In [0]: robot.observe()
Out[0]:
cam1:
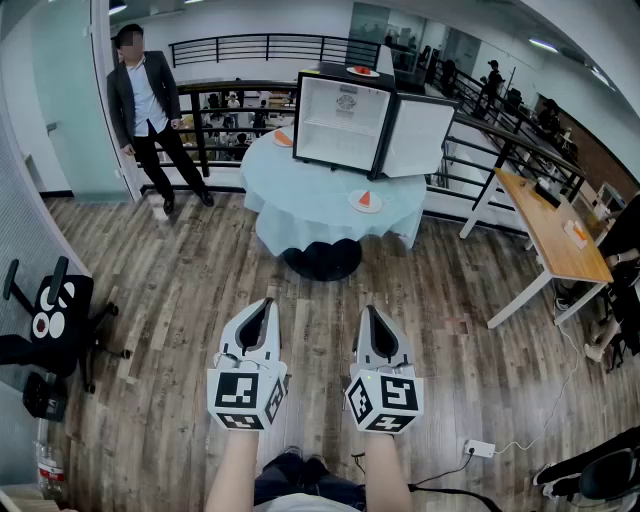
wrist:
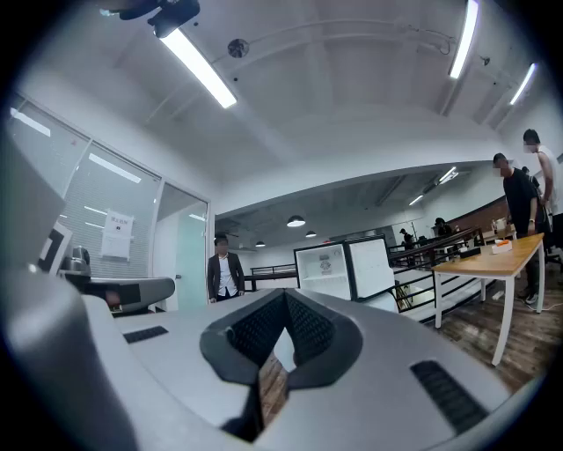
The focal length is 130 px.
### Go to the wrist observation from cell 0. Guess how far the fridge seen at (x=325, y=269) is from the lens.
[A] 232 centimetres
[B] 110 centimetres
[B]

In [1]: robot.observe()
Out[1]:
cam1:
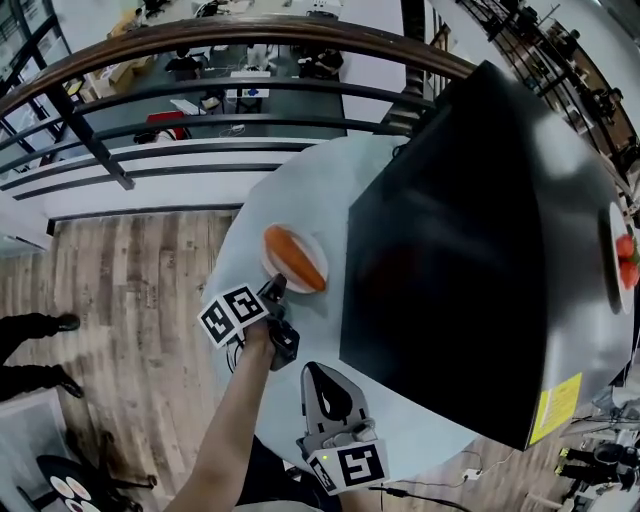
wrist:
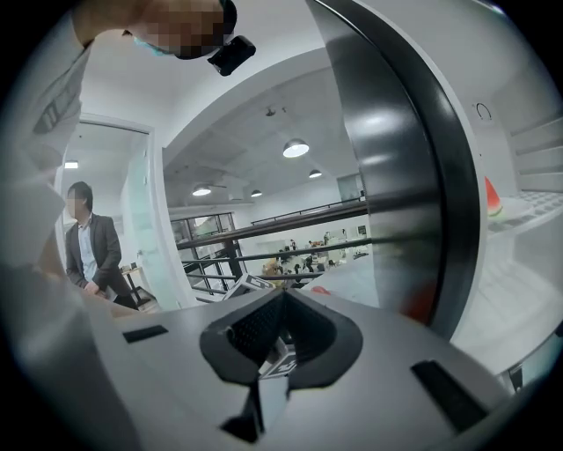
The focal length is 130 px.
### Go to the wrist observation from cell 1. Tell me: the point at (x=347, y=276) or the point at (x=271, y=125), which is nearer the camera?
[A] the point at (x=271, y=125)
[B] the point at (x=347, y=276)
[B]

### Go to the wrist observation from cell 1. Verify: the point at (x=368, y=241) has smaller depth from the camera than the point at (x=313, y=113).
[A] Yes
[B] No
[A]

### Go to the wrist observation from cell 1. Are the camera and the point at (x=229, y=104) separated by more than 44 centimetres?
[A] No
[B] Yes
[B]

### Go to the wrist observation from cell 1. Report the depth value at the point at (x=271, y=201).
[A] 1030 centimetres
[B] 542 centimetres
[B]

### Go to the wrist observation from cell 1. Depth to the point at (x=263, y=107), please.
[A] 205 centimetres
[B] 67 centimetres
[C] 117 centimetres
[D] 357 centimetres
[A]

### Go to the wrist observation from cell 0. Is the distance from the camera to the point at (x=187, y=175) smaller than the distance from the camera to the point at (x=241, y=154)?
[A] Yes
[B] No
[A]

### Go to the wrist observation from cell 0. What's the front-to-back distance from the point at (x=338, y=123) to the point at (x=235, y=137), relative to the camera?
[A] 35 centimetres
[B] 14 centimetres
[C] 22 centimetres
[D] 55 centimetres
[A]

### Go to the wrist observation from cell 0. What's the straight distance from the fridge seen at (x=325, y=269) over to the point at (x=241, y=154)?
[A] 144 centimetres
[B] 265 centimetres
[B]

